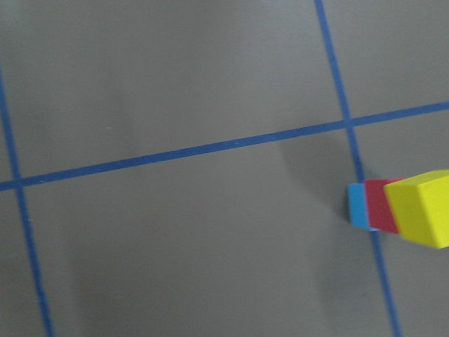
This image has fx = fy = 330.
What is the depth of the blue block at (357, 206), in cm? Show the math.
Real span ≈ 5.2 cm
Endpoints: (351, 184), (364, 229)
Span in pixels = sqrt((364 - 351)^2 + (229 - 184)^2) = 47 px
Distance = focal length * real span / span in pixels = 330 * 5.2 / 47 = 36.5 cm
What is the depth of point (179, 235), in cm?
38.4
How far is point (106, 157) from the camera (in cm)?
38.3
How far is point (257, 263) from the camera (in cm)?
38.5
